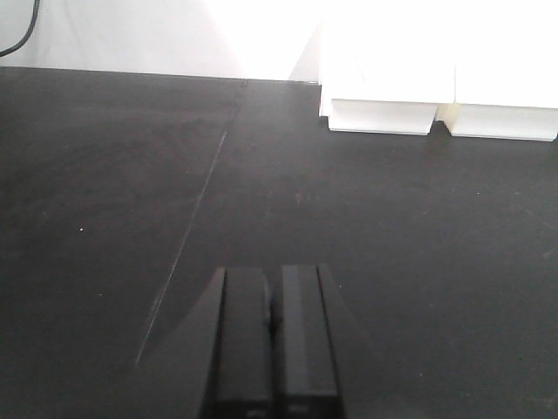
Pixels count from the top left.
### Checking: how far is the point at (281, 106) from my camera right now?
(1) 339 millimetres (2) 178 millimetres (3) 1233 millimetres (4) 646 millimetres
4

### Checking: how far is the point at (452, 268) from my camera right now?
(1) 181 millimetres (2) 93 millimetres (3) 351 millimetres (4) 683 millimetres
3

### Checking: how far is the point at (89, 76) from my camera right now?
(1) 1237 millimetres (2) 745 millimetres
2

